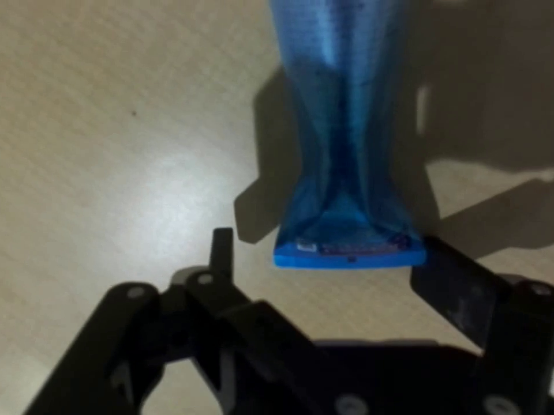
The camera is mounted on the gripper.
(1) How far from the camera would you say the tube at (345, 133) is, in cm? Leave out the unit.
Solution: 12.4
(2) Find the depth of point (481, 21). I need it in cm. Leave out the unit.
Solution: 13.1
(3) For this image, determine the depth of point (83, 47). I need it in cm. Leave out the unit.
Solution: 15.2
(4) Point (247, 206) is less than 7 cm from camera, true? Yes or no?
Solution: no
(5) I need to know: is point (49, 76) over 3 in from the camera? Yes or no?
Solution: yes
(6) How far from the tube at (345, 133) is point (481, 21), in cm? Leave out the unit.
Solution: 5.4
